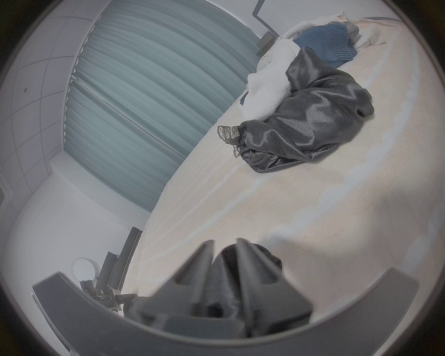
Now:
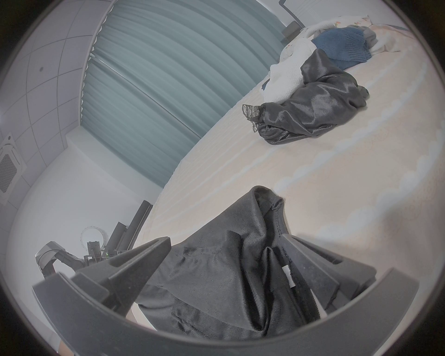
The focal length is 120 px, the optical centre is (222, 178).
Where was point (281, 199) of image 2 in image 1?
[280, 261]
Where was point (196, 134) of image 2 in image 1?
[181, 156]
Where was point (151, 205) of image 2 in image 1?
[140, 232]
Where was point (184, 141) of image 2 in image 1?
[169, 163]
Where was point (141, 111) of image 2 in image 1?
[123, 135]
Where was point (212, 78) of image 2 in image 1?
[192, 98]
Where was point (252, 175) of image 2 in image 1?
[238, 217]
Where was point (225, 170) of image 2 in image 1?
[207, 205]
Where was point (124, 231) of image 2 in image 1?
[115, 261]
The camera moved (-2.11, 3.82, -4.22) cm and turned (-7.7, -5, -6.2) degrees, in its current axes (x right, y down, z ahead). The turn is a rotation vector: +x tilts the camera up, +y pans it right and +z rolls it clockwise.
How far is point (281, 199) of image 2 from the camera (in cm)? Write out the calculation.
In image 1: (280, 261)
Lens distortion: too large to triangulate
Estimated depth ~ 12.8 cm
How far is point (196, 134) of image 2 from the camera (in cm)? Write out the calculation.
In image 1: (181, 156)
Lens distortion: small
Corrected for the turn = (181, 156) rotated by (7.7, 5, 6.2) degrees = (195, 136)
Shift in y = 136 - 134 = 2 px, too small to triangulate
Estimated depth ~ 160.0 cm
